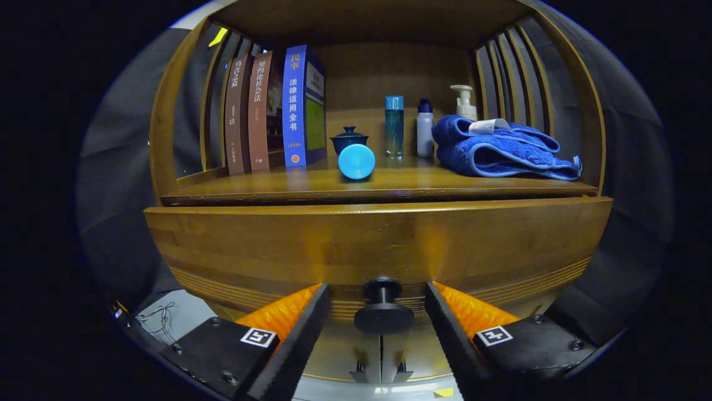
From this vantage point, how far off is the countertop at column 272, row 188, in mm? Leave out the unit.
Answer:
166
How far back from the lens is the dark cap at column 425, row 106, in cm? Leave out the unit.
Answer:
35.0
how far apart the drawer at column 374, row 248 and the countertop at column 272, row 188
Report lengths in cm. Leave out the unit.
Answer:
10.2
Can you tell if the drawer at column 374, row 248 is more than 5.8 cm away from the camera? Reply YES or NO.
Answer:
YES
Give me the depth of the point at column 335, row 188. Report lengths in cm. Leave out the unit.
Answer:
15.1
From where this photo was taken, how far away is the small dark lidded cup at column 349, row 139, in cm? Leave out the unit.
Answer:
35.2
